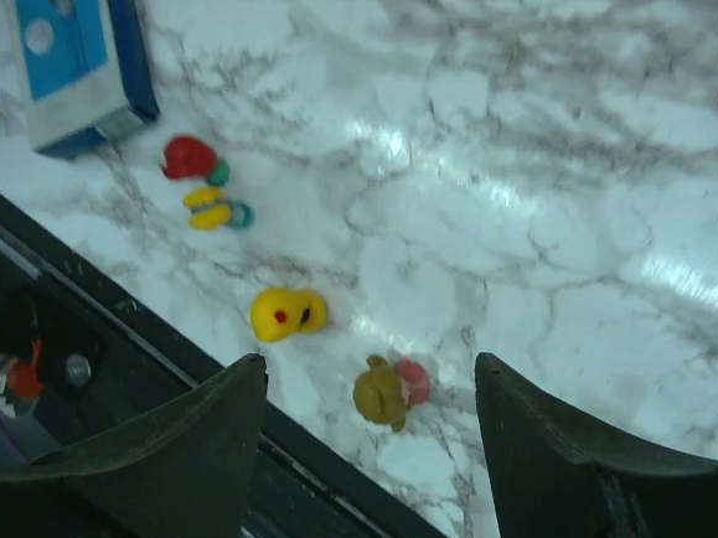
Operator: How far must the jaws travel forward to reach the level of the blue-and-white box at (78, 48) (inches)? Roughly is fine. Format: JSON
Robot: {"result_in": 13}
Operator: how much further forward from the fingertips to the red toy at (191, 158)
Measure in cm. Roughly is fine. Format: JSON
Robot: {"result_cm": 21}
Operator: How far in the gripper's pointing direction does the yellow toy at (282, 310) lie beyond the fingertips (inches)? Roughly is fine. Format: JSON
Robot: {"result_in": 4}
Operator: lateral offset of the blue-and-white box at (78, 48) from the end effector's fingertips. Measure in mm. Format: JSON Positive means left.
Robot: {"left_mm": 246}
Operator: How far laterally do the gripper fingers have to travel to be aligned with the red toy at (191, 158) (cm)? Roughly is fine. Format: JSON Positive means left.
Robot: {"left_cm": 13}
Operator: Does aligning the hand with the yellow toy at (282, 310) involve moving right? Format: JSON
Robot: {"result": false}
